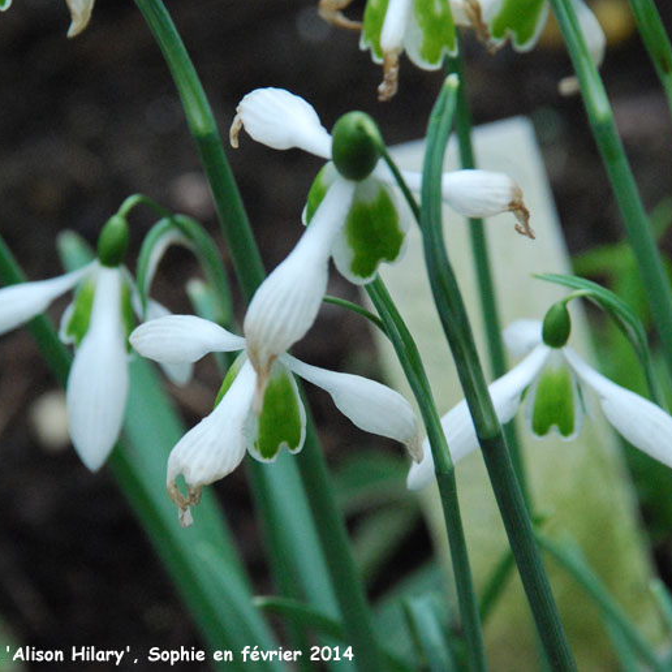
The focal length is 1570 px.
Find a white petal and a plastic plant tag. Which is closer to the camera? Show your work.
White petal: pixel (100, 375), depth ~ 21.0 cm
Plastic plant tag: pixel (551, 461), depth ~ 28.6 cm
Depths: 21.0 < 28.6
Answer: white petal
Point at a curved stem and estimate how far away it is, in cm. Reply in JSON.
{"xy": [249, 270], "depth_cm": 20.1}
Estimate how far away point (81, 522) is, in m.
0.385
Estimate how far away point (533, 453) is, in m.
0.286
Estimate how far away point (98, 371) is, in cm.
21.0
